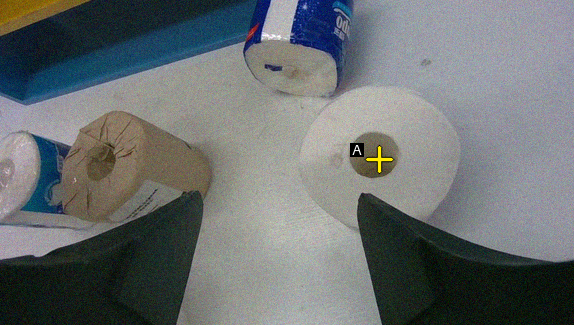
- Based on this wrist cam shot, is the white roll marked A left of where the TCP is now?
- No
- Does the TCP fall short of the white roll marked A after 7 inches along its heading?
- No
